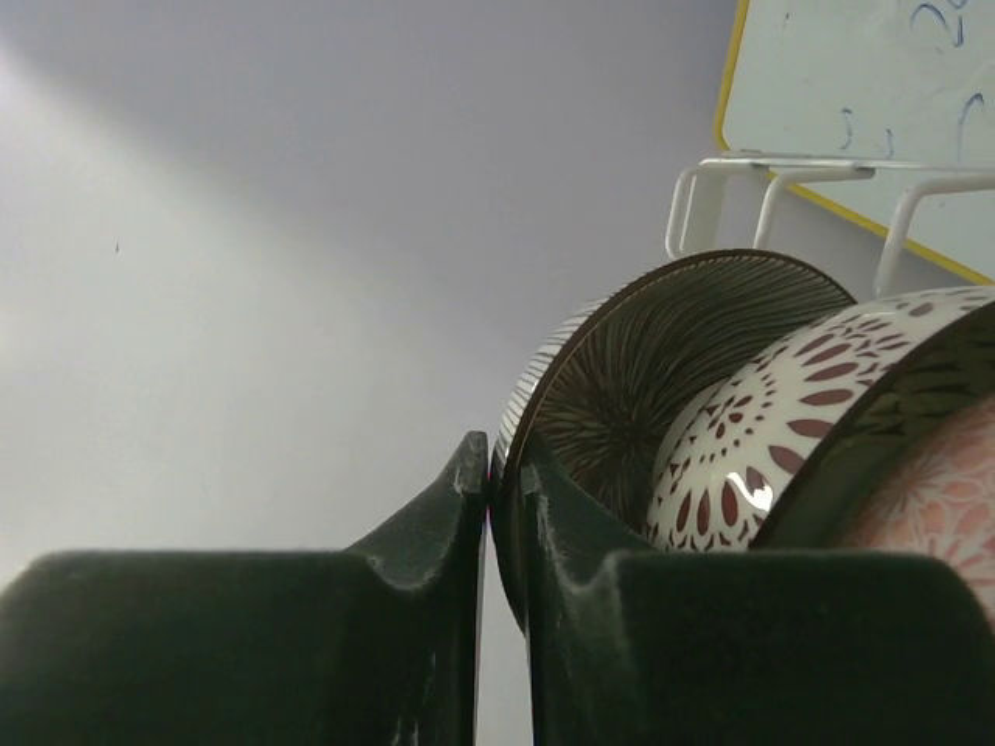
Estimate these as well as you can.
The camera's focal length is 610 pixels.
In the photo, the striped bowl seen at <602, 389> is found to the right of the gripper.
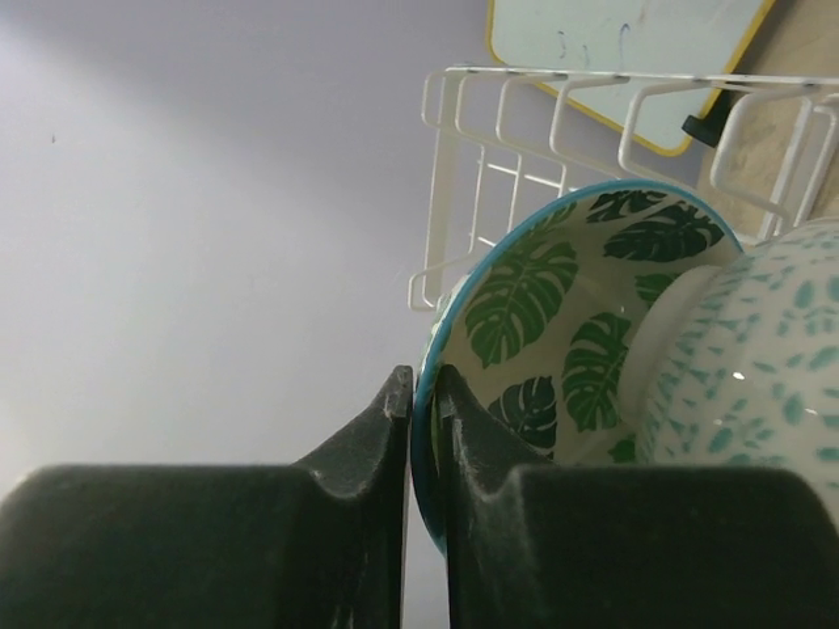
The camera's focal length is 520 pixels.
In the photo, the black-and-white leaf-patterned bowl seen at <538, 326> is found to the right of the gripper.
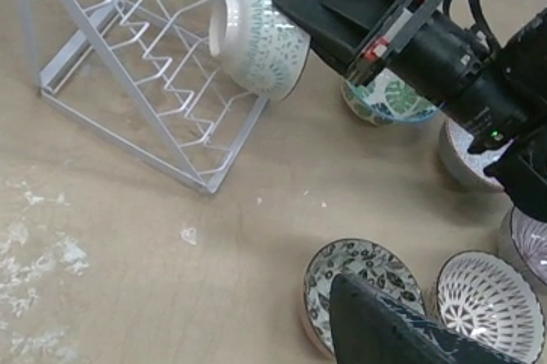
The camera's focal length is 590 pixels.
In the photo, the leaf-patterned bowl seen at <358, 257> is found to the right of the gripper.
